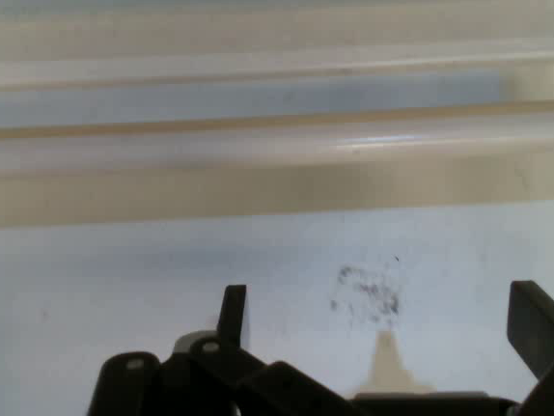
pixel (163, 236) distance from lens	30.9 cm.
camera-nearest of pixel (333, 145) and pixel (164, 200)	Pixel (333, 145).
depth to pixel (338, 340)	30.5 cm.
